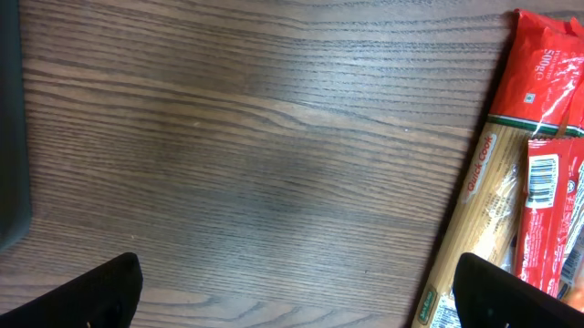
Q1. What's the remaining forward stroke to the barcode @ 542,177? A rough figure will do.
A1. About 8cm, forward only.

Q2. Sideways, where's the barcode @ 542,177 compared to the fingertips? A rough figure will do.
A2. That's 15cm to the right.

